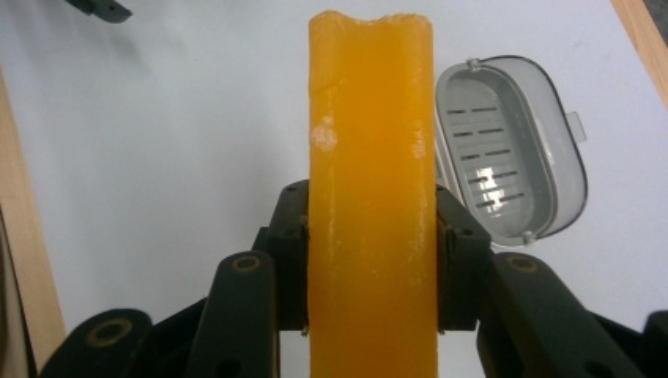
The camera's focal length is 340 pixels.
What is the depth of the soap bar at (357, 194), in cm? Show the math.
Physical size ≈ 3.0 cm
Endpoints: (309, 194), (434, 194)
Apparent size = 434 - 309 = 125 px
Distance from the camera = focal length * physical size / apparent size = 340 * 3.0 / 125 = 8.2 cm
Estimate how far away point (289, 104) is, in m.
0.260
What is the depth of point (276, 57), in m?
0.265
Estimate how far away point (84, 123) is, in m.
0.240
